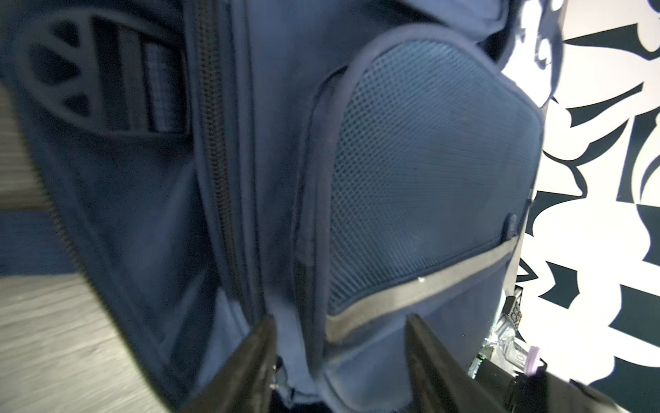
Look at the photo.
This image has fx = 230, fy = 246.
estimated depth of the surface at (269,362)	3 inches
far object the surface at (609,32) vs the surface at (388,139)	The surface at (609,32)
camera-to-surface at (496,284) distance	8 inches
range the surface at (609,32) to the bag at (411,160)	29 inches
